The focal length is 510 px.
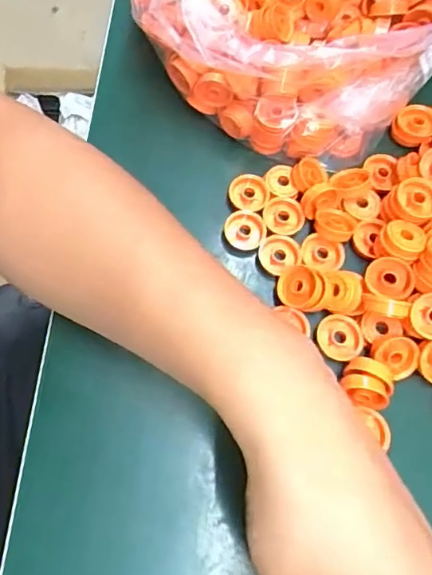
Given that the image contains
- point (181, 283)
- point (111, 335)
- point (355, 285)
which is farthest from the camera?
point (355, 285)

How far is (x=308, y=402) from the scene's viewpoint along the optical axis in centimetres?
22.8

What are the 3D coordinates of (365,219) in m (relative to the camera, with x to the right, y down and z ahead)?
(0.094, -0.045, 0.337)

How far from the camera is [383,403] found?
0.998ft

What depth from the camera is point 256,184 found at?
336 millimetres

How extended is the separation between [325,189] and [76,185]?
6.21 inches

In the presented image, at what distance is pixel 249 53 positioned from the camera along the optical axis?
27.3 centimetres

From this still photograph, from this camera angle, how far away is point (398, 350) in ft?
1.026

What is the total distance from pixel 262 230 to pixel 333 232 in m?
0.043

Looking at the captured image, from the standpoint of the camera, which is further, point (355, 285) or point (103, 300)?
point (355, 285)

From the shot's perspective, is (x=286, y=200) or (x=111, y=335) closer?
(x=111, y=335)

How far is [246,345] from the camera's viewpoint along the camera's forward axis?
231 millimetres

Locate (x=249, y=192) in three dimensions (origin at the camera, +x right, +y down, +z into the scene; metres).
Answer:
(0.022, -0.063, 0.335)

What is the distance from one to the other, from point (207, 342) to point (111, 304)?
2.22 inches

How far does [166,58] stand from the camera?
0.324 meters

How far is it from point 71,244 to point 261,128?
14.8cm

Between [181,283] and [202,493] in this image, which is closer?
[181,283]

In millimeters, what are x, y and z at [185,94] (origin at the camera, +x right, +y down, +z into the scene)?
(-21, -133, 337)

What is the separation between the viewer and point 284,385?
0.228 m

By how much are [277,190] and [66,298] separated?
0.505 feet

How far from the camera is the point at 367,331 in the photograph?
0.320m

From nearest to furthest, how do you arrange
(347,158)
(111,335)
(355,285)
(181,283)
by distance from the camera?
(181,283), (111,335), (355,285), (347,158)

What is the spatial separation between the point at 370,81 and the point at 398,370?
0.553 feet
